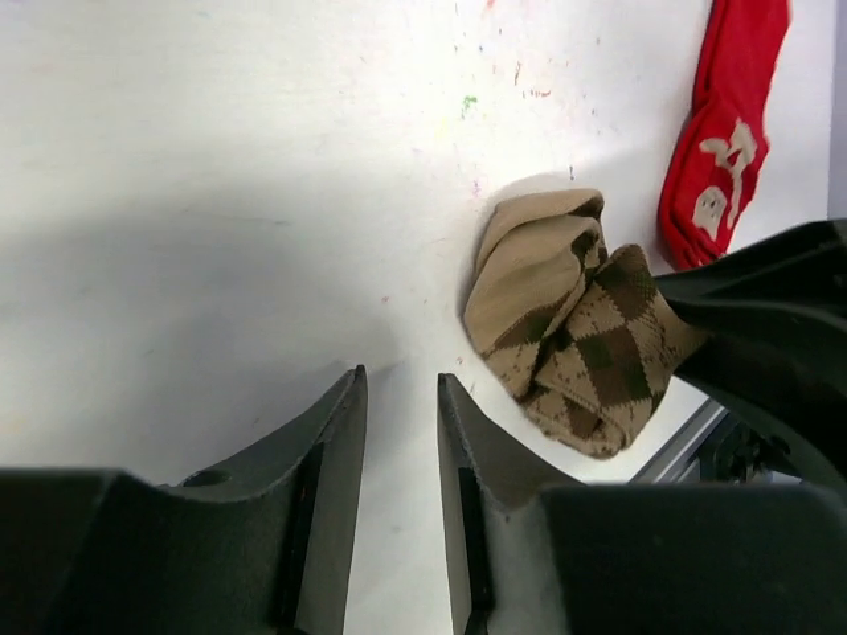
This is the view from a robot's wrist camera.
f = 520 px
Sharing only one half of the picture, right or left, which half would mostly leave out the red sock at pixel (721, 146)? left
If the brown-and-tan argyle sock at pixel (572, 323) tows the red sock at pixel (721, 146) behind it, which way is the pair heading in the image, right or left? left
